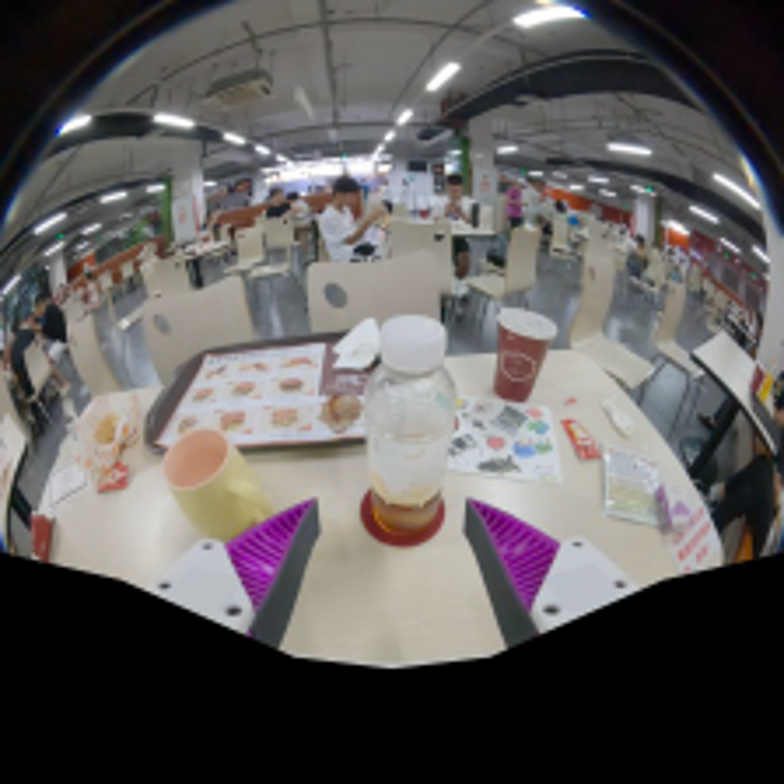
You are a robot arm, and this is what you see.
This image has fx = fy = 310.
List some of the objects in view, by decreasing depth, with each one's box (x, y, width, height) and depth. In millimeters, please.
- beige chair: [224, 228, 42, 48]; 2884 mm
- beige chair: [466, 228, 73, 94]; 1732 mm
- beige chair: [392, 220, 63, 78]; 1571 mm
- beige chair: [567, 234, 87, 158]; 1283 mm
- beige chair: [308, 252, 133, 80]; 720 mm
- beige chair: [144, 276, 115, 109]; 672 mm
- crumpled white napkin: [336, 318, 46, 53]; 532 mm
- brown serving tray: [144, 332, 230, 123]; 480 mm
- red paper cup: [494, 308, 62, 94]; 380 mm
- red sauce packet: [564, 420, 38, 42]; 370 mm
- clear plastic packet: [602, 444, 60, 84]; 302 mm
- red round coaster: [360, 490, 84, 56]; 291 mm
- yellow mug: [164, 430, 109, 112]; 232 mm
- clear plastic bottle: [364, 315, 91, 221]; 186 mm

